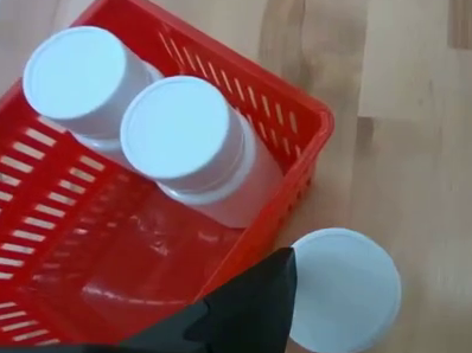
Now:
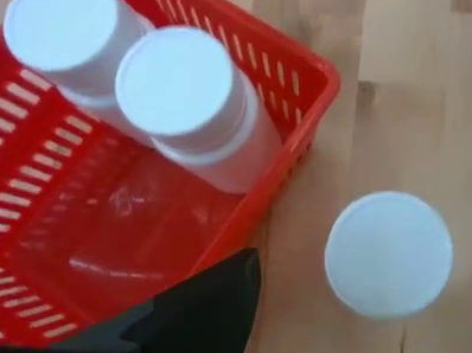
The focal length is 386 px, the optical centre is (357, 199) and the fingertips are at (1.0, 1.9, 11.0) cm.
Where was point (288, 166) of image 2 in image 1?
[289, 201]
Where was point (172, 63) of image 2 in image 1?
[174, 109]
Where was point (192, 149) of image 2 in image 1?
[194, 190]
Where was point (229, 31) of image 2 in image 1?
[230, 76]
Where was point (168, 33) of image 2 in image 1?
[172, 81]
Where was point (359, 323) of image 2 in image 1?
out of view
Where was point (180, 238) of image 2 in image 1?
[186, 269]
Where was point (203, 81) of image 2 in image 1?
[201, 125]
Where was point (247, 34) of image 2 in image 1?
[247, 79]
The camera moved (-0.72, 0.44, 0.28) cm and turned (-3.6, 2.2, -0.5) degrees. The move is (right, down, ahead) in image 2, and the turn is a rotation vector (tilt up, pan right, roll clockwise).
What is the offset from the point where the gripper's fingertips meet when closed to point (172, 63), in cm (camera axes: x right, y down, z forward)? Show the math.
In image 1: (174, 109)
Lens distortion: small
Corrected for the turn = (174, 109) rotated by (3.6, -2.2, 0.5) degrees = (153, 79)
Shift in x = 153 − 172 = -19 px
Pixels from centre = 153 − 357 = -204 px
Depth = (focal length × move right − pixels from centre × move ahead) ÷ shift = (386 × (-0.72) − (-204) × 0.28) ÷ (-19) = (-277.92 − (-57.12)) ÷ (-19) = -220.8 ÷ (-19) = 11.6 cm
Right of the camera = (x − centre x) × depth ÷ focal length = (172 − 357) × 11.6 ÷ 386 = -5.6 cm
Down from the camera = (y − centre y) × depth ÷ focal length = (63 − 199) × 11.6 ÷ 386 = -4.1 cm
From the fingertips = (right, down, depth) − fingertips = (-5.6, -4.1, 11.6) − (1.0, 1.9, 11.0) = (-6.6, -6.0, 0.6) cm
Between the fingers? no
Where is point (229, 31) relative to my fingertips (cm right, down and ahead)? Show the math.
In image 1: (230, 76)
Lens distortion: small
Corrected for the turn = (230, 76) rotated by (3.6, -2.2, 0.5) degrees = (211, 46)
Shift in x = 211 − 229 = -18 px
Pixels from centre = 211 − 357 = -146 px
Depth = (focal length × move right − pixels from centre × move ahead) ÷ shift = (386 × (-0.72) − (-146) × 0.28) ÷ (-18) = (-277.92 − (-40.88)) ÷ (-18) = -237.04 ÷ (-18) = 13.2 cm
Right of the camera = (x − centre x) × depth ÷ focal length = (229 − 357) × 13.2 ÷ 386 = -4.4 cm
Down from the camera = (y − centre y) × depth ÷ focal length = (31 − 199) × 13.2 ÷ 386 = -5.7 cm
From the fingertips = (right, down, depth) − fingertips = (-4.4, -5.7, 13.2) − (1.0, 1.9, 11.0) = (-5.4, -7.6, 2.2) cm
Between the fingers? no
